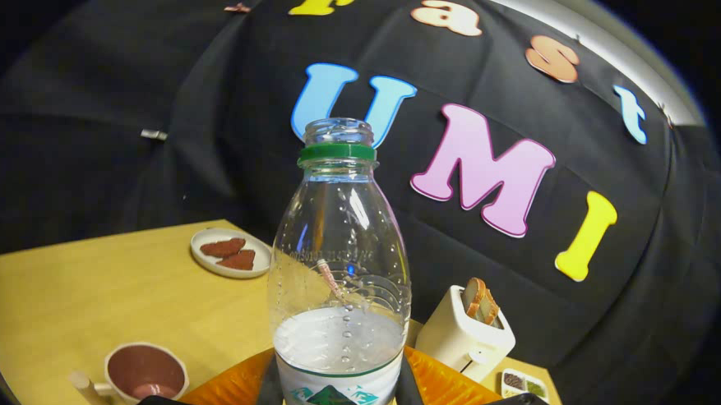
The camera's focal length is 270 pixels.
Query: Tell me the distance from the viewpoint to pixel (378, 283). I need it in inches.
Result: 3.7 in.
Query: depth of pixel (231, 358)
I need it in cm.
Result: 28.3 cm.
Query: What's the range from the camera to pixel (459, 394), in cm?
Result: 7.7 cm.
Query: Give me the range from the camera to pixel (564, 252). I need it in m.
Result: 0.580 m.
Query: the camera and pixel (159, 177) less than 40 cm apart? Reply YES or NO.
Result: NO.
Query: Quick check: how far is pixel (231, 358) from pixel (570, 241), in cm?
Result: 83.5 cm.
